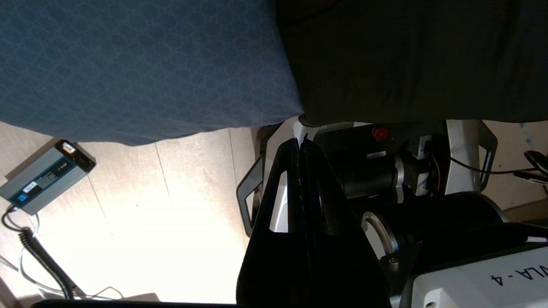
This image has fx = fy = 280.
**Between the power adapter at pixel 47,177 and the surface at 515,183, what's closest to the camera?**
power adapter at pixel 47,177

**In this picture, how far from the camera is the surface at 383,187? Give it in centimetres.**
62.0

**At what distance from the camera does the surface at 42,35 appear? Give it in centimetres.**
12.5

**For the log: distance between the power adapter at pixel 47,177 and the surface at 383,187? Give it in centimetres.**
82.0

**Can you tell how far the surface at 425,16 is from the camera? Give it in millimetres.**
134

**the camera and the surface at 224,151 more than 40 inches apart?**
no

